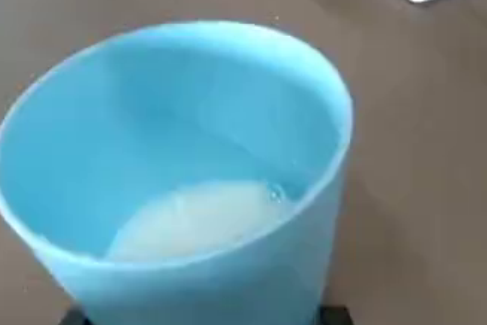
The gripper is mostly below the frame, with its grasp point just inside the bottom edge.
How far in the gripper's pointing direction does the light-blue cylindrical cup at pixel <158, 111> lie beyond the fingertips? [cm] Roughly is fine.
Roughly 1 centimetre ahead of the tips.
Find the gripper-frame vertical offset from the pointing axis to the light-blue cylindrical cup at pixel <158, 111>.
Go 5.7 cm up.
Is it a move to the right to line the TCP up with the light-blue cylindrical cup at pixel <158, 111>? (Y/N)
N
